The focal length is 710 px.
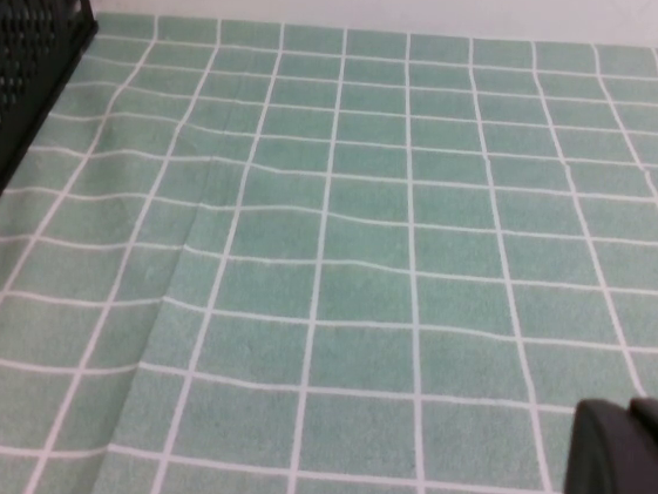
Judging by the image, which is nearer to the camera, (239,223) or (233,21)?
(239,223)

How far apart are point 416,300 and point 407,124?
0.477 feet

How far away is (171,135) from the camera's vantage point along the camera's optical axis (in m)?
0.41

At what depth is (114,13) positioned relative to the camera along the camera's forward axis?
1.675 feet

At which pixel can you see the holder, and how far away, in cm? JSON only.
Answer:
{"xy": [21, 59], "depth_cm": 38.7}

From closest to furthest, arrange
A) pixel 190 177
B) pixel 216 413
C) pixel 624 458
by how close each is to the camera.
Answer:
pixel 624 458 → pixel 216 413 → pixel 190 177

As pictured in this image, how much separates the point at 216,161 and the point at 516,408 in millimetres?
209

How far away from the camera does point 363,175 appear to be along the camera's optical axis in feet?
1.29

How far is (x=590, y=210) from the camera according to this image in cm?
38.5

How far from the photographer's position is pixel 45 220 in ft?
1.15

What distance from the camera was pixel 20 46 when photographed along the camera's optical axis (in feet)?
1.26

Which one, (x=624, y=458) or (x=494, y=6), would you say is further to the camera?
(x=494, y=6)

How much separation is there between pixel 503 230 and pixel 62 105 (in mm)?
265

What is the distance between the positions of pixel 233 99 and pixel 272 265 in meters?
0.15

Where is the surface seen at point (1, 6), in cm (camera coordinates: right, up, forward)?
(-16.6, 12.2, 36.4)

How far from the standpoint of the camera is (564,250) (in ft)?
1.18

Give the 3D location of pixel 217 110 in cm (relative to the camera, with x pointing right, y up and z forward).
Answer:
(-6.7, 8.3, 43.1)

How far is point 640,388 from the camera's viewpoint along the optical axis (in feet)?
0.98
